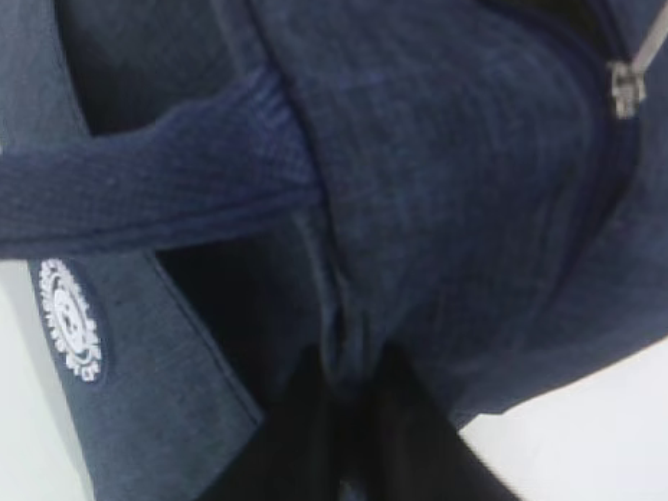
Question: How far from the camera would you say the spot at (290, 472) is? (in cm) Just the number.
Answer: 8.1

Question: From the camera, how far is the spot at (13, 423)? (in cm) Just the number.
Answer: 27.4

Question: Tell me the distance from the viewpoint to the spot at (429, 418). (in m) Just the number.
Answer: 0.093

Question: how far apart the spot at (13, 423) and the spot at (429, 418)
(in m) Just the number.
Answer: 0.229

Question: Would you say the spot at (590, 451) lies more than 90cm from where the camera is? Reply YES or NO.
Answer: NO

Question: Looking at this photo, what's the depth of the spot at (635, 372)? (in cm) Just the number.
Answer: 39.2

